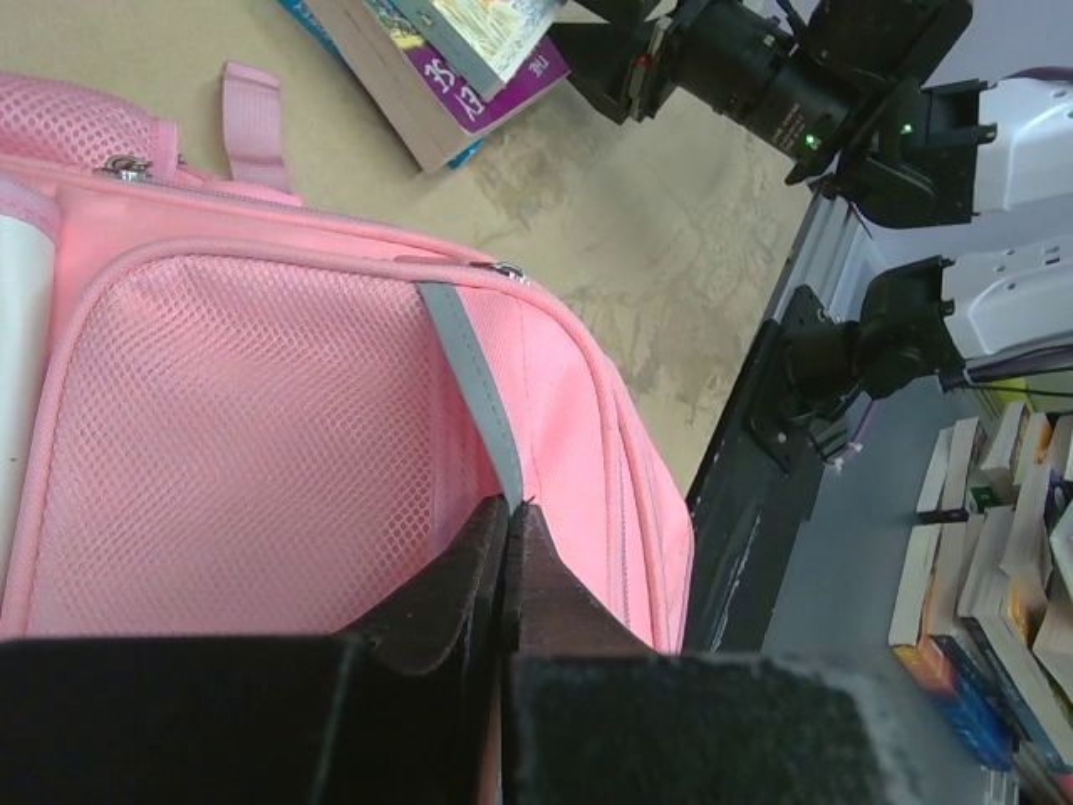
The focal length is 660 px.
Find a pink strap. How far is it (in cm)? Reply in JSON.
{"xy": [252, 91], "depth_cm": 32.6}
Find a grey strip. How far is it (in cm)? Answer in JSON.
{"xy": [441, 297], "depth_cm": 16.9}
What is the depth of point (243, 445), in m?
0.163
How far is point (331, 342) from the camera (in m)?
0.172
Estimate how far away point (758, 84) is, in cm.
38.9
